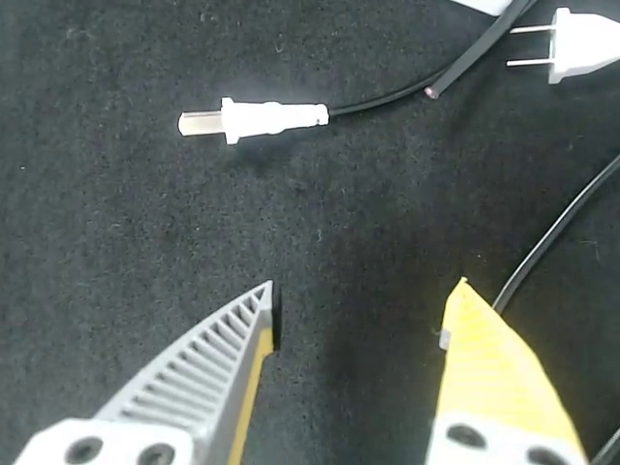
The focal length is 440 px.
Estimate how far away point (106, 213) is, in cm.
17.1
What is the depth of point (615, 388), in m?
0.154
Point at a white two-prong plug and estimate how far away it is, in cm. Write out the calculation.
Pixel: (253, 118)
Edge pixels: (180, 117), (309, 126)
Span in pixels = √((309 - 180)² + (126 - 117)²) = 129 px
Physical span ≈ 4.8 cm
Distance from the camera = focal length × physical span / span in pixels = 440 × 4.8 / 129 = 16.4 cm
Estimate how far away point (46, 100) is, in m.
0.177
